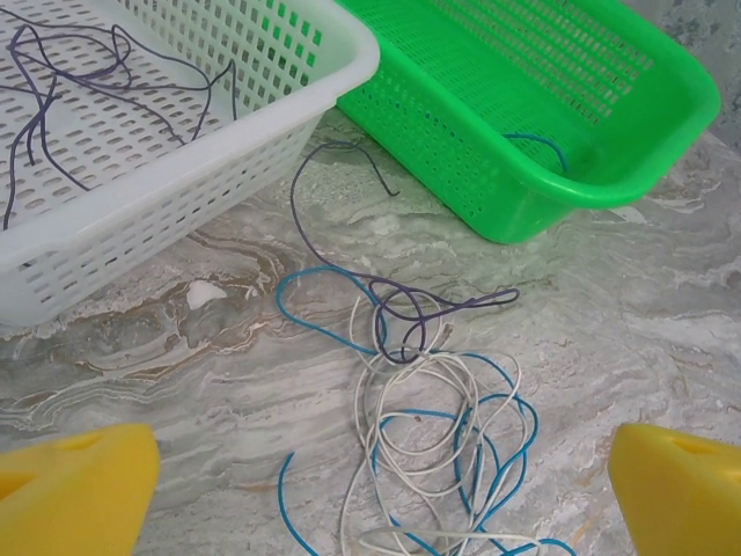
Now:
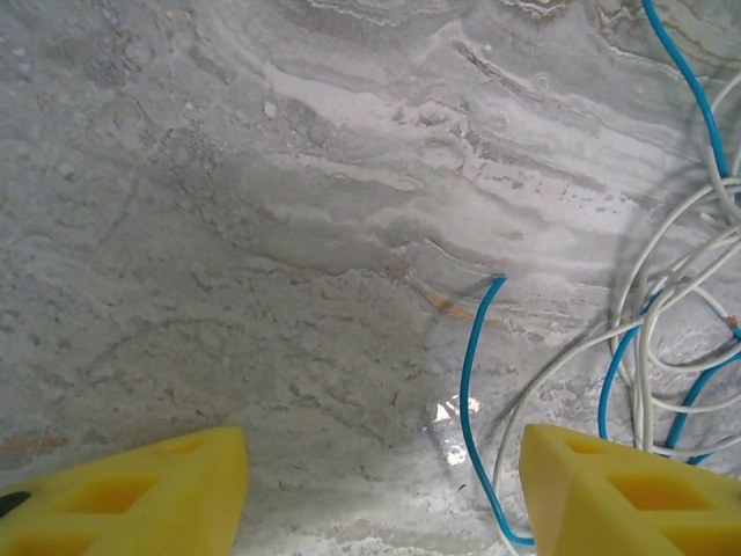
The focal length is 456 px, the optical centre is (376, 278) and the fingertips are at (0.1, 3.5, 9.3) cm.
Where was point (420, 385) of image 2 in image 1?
[260, 532]
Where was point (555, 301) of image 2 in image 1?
[316, 456]
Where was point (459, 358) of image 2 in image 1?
[275, 509]
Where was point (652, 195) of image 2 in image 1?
[345, 380]
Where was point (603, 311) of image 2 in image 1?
[348, 445]
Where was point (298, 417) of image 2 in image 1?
out of view
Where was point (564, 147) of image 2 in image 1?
[284, 388]
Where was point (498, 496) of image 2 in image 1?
out of view
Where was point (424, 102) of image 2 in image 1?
[207, 410]
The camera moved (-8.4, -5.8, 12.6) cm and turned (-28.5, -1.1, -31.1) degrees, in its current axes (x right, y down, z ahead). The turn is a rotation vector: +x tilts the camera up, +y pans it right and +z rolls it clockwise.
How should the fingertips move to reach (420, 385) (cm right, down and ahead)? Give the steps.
Same point in image 1: (260, 532)
Lens distortion: small
With the camera's turn undone = (260, 532) rotated by (28.5, 1.1, 31.1) degrees = (234, 211)
Shift in x = 234 − 420 = -186 px
Pixels from centre = 234 − 376 = -142 px
Depth = (focal length × move right − pixels from centre × move ahead) ÷ shift = (456 × (-8.4) − (-142) × 12.6) ÷ (-186) = (-3830.4 − (-1789.2)) ÷ (-186) = -2041.2 ÷ (-186) = 11.0 cm
Right of the camera = (x − centre x) × depth ÷ focal length = (420 − 376) × 11.0 ÷ 456 = 1.1 cm
Down from the camera = (y − centre y) × depth ÷ focal length = (385 − 278) × 11.0 ÷ 456 = 2.6 cm
From the fingertips = (right, down, depth) − fingertips = (1.1, 2.6, 11.0) − (0.1, 3.5, 9.3) = (1.0, -0.9, 1.7) cm
Between the fingers? no
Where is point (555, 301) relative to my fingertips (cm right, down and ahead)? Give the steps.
Same point in image 1: (316, 456)
Lens distortion: small
With the camera's turn undone = (316, 456) rotated by (28.5, 1.1, 31.1) degrees = (307, 180)
Shift in x = 307 − 555 = -248 px
Pixels from centre = 307 − 376 = -69 px
Depth = (focal length × move right − pixels from centre × move ahead) ÷ shift = (456 × (-8.4) − (-69) × 12.6) ÷ (-248) = (-3830.4 − (-869.4)) ÷ (-248) = -2961 ÷ (-248) = 11.9 cm
Right of the camera = (x − centre x) × depth ÷ focal length = (555 − 376) × 11.9 ÷ 456 = 4.7 cm
Down from the camera = (y − centre y) × depth ÷ focal length = (301 − 278) × 11.9 ÷ 456 = 0.6 cm
From the fingertips = (right, down, depth) − fingertips = (4.7, 0.6, 11.9) − (0.1, 3.5, 9.3) = (4.6, -2.9, 2.6) cm
Between the fingers? no
